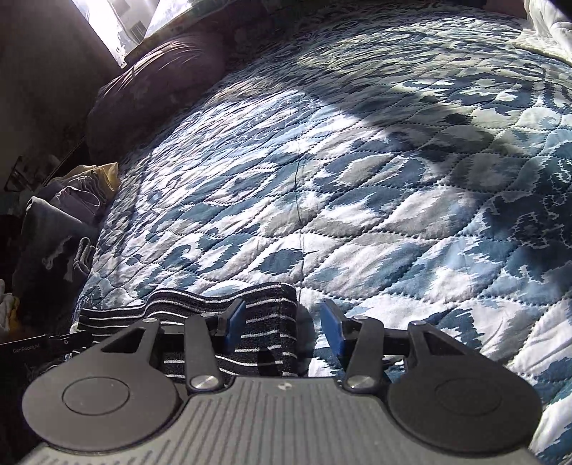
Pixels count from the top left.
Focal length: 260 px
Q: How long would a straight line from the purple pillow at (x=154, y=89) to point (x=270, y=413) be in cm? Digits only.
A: 117.5
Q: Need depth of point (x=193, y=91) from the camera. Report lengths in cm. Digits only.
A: 90.2
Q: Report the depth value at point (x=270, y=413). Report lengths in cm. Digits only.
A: 4.8
